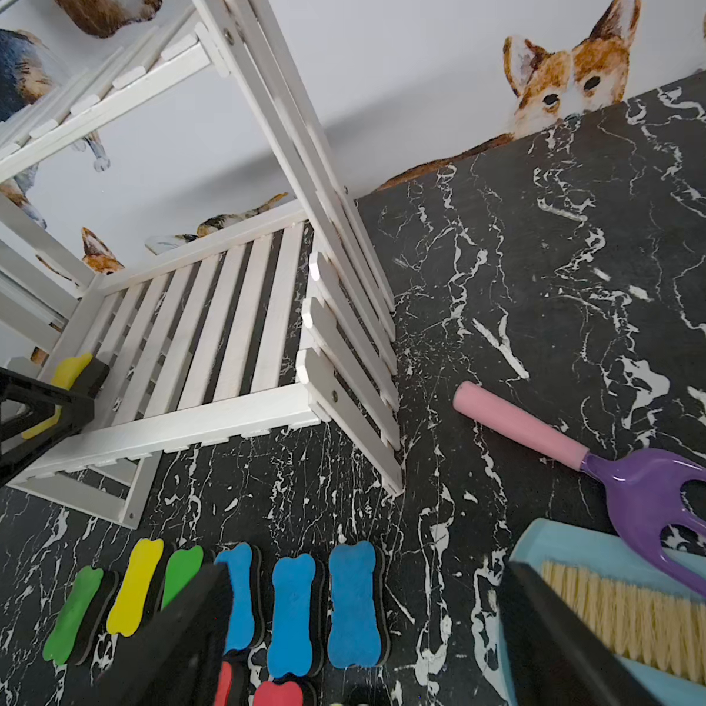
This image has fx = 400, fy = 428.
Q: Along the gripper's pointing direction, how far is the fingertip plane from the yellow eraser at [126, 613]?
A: 15.3 cm
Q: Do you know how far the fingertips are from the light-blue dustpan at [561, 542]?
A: 21.7 cm
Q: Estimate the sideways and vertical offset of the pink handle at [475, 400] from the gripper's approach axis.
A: right 8.1 cm, down 8.3 cm
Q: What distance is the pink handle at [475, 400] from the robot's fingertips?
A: 23.9 cm
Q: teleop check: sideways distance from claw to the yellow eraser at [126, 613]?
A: left 21.6 cm
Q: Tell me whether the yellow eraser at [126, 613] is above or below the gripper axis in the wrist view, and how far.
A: down 25.3 cm
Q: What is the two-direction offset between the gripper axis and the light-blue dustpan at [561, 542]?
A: right 12.3 cm, down 13.0 cm
